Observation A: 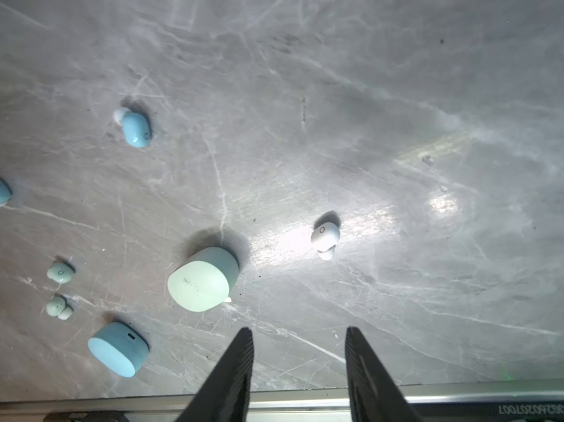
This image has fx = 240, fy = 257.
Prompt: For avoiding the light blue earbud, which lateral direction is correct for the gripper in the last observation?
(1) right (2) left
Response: 1

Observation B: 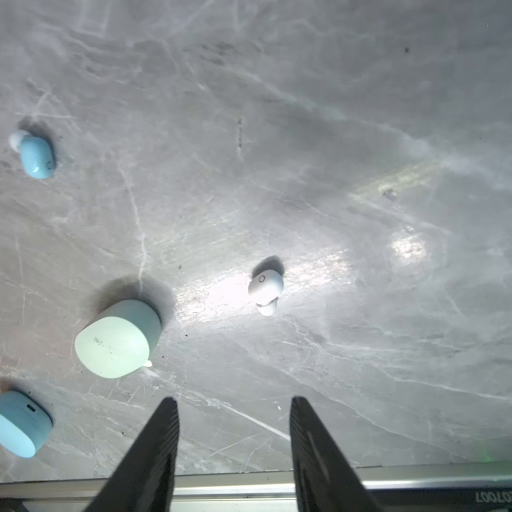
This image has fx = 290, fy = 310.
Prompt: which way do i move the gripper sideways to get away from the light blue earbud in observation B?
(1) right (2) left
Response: 1

